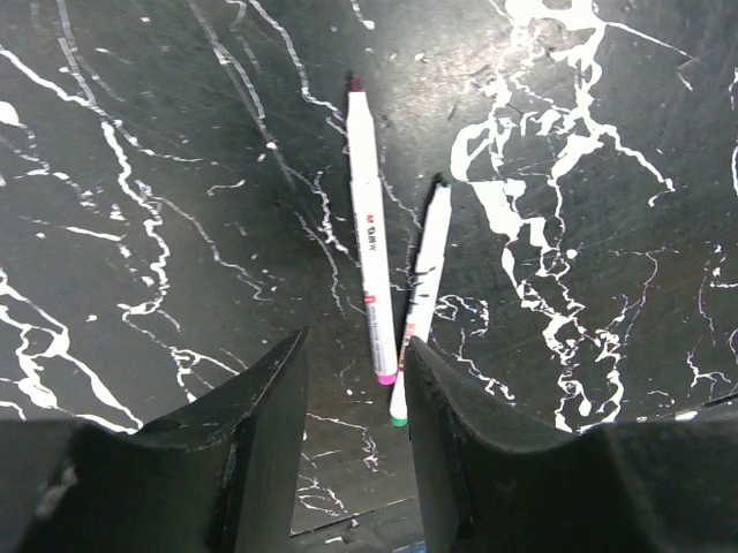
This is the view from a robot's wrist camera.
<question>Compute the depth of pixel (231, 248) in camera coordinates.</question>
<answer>Approx. 6.7in</answer>
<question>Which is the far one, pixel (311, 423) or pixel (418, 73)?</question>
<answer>Pixel (311, 423)</answer>
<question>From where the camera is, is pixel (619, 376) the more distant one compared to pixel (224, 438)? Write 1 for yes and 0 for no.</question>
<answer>1</answer>
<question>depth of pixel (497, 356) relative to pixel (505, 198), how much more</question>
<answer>Approx. 2.0in</answer>
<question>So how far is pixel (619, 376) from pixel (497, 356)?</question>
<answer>Approx. 2.9in</answer>
